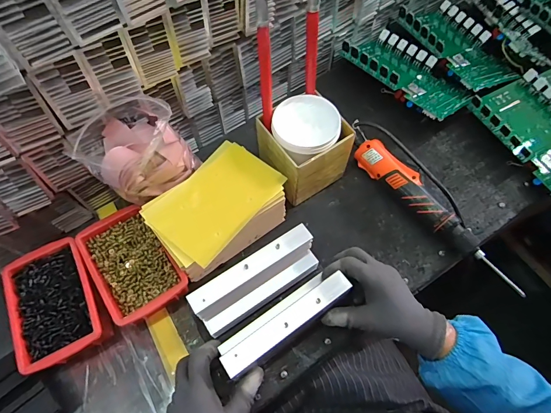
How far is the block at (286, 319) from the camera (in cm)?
42.6
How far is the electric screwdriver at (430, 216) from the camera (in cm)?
51.6
